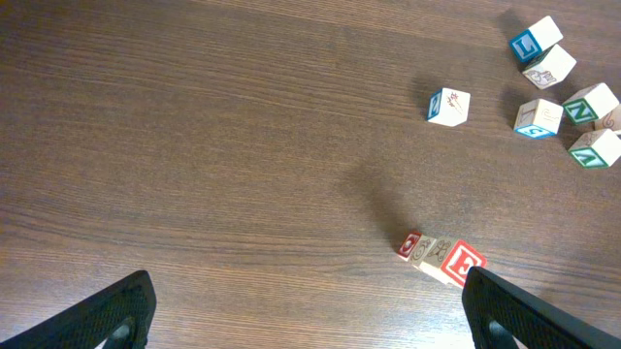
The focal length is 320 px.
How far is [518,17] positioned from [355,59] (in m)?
0.210

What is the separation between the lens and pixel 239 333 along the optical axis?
31.7 centimetres

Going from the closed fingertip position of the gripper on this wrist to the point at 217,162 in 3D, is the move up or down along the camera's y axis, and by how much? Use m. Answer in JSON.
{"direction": "up", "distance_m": 0.048}

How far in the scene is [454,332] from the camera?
1.097 feet

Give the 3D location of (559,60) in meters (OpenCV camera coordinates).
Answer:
(0.271, -0.126, 0.340)

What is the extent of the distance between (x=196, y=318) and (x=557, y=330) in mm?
322

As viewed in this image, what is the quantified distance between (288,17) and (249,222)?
0.230 meters

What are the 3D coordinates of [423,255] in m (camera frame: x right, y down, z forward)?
(0.101, 0.071, 0.281)

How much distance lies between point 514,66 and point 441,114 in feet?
0.435

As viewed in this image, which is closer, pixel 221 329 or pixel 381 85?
pixel 221 329

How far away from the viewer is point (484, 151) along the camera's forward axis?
35.6 centimetres

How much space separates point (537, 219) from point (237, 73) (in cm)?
37.3

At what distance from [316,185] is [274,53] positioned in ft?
0.501

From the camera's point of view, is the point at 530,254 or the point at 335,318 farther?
the point at 530,254

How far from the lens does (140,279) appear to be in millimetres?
88

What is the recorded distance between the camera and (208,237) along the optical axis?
32.3 cm

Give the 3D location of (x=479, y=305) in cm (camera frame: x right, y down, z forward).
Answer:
(4.7, 3.6, 8.7)

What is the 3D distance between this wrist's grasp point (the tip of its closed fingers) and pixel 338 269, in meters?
0.246

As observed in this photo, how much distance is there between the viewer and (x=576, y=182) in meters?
0.361

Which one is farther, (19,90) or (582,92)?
(582,92)

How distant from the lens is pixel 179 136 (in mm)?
330

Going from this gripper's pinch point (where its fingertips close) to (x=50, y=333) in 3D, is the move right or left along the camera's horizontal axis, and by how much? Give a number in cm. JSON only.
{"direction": "left", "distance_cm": 4.9}

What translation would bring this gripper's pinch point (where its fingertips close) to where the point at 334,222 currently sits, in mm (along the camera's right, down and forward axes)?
(26, 16, 239)

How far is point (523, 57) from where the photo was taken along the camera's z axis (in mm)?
363

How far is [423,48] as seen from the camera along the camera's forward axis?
1.185ft
